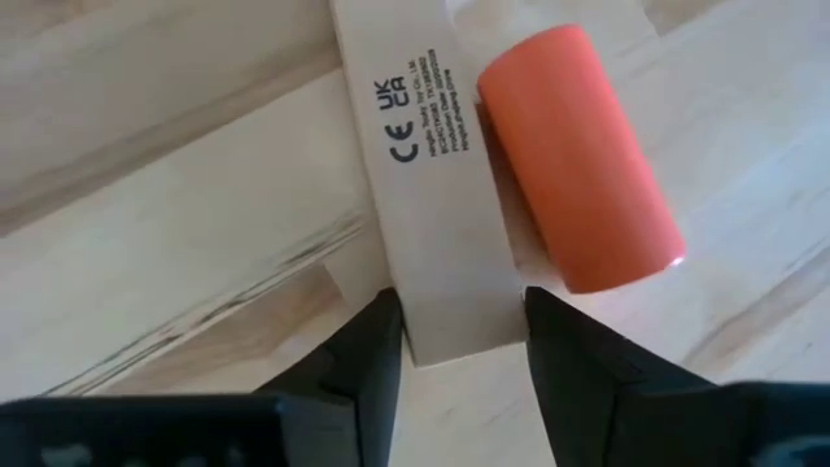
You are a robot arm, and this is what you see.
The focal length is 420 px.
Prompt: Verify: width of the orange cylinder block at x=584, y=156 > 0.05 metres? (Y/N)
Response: N.

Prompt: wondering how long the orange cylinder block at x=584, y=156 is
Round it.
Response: Roughly 0.06 metres at its longest.

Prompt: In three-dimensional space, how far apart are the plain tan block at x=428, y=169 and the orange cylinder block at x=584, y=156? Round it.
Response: I get 0.04 metres.

